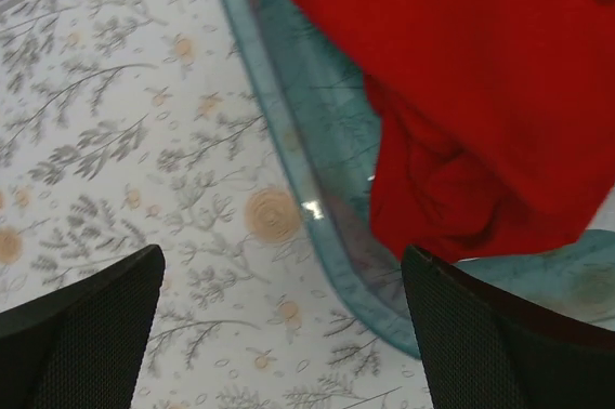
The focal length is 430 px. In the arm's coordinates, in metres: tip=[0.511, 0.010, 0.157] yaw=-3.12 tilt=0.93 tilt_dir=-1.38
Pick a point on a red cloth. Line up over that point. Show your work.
Red cloth: at (491, 43)
Spot straight below the gripper: (308, 245)
Offset right in the picture ≈ 0.077 m
Offset up in the picture ≈ 0.081 m
Picture right, in the arm's axes = (cos(yaw), sin(yaw)) = (cos(-3.12), sin(-3.12)) = (-1.000, -0.022)
Picture up, in the arm's axes = (-sin(yaw), cos(yaw)) = (0.022, -1.000)
Move = offset right * picture right + offset up * picture up = 0.077 * (-1.000, -0.022) + 0.081 * (0.022, -1.000) = (-0.075, -0.083) m
Goal = tip + move = (0.511, 0.010) + (-0.075, -0.083) = (0.436, -0.073) m
Distance to move = sqrt((-0.075)^2 + (-0.083)^2) = 0.112 m
Lined up before moving (within 0.02 m)? 0.112 >= 0.02, so no
